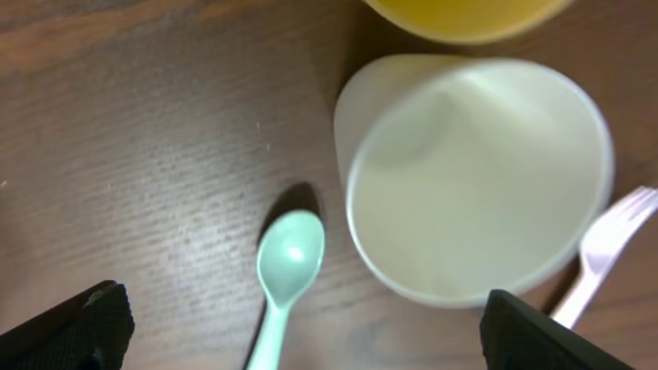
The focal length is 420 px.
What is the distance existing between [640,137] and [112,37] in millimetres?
254

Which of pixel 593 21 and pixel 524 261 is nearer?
pixel 524 261

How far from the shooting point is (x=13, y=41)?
0.517 ft

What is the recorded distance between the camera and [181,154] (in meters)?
0.188

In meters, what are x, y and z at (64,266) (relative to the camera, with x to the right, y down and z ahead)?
(-0.131, 0.041, 0.202)

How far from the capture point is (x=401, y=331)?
0.827 feet

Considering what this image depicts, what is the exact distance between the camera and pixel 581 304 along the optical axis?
0.254 meters

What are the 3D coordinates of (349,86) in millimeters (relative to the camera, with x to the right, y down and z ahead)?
(8, -40, 173)

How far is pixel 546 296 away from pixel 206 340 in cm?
19.7

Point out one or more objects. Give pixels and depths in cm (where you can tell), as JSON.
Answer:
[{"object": "mint spoon", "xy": [288, 261], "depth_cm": 20.9}, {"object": "white fork", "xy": [610, 246], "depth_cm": 24.0}, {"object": "cream cup", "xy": [473, 181]}]

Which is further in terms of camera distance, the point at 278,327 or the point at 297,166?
the point at 278,327

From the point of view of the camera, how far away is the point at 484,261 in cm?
14.9

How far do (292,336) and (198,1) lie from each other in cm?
18.0

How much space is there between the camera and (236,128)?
18.7cm

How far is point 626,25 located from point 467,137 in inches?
3.59

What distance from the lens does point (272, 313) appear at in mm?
222

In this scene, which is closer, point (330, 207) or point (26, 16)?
point (26, 16)

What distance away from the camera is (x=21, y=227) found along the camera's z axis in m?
0.190
